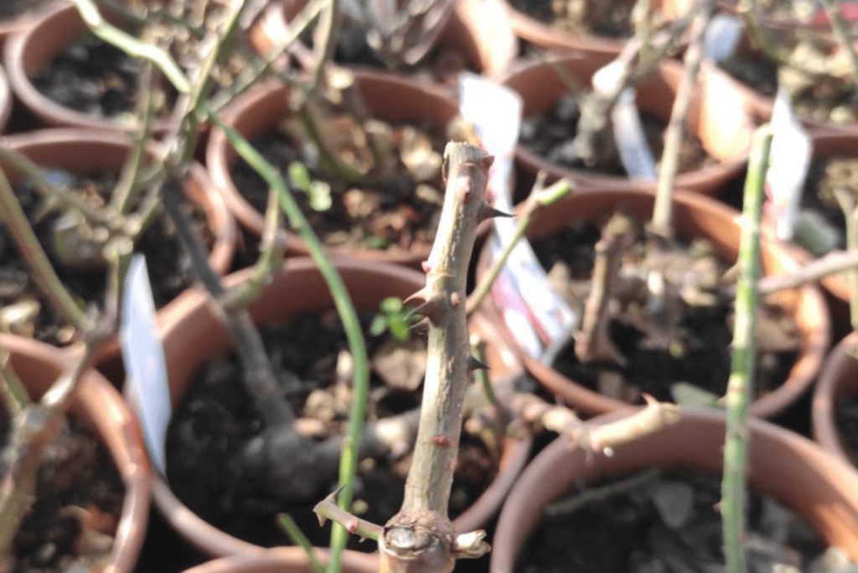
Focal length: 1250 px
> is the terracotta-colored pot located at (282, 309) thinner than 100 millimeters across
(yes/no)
no
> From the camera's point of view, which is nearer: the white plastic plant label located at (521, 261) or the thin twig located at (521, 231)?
thin twig
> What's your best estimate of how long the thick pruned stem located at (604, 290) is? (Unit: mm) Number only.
63
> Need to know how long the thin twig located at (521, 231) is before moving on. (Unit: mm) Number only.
55
